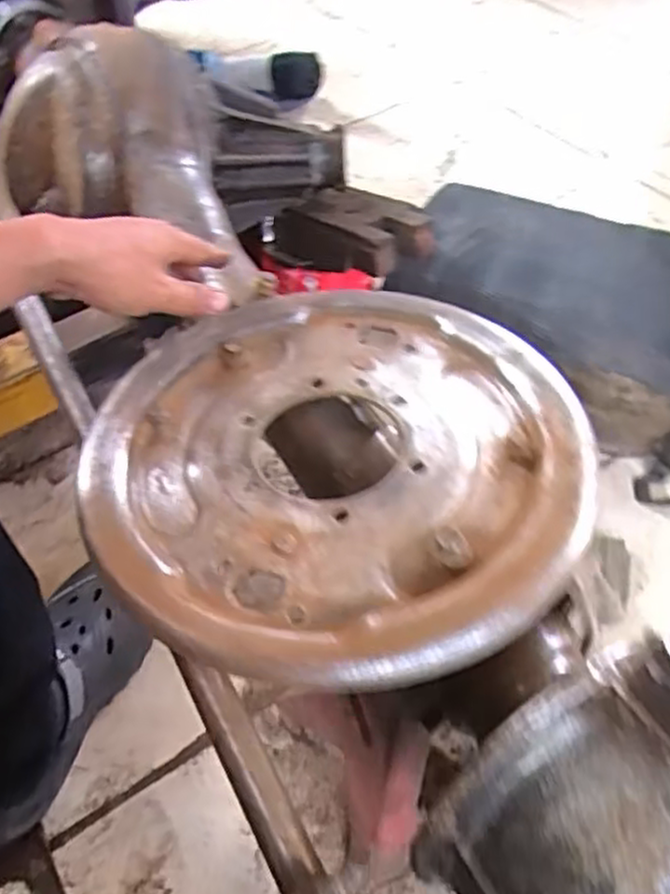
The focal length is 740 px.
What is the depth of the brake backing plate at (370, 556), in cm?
44.8
